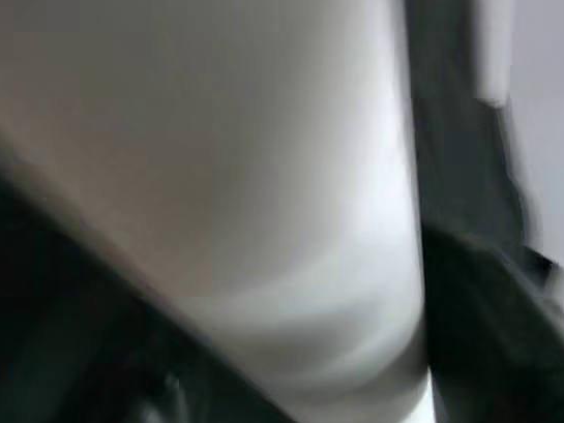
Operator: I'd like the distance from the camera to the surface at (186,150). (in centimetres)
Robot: around 6.2cm
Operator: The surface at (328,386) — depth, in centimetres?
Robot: around 6.8cm
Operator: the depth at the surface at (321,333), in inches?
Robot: around 2.4in
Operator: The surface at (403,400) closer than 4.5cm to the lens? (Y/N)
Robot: N
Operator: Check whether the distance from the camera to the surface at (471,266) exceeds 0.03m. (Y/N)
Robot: Y
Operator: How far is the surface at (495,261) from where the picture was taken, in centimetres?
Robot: around 6.7cm
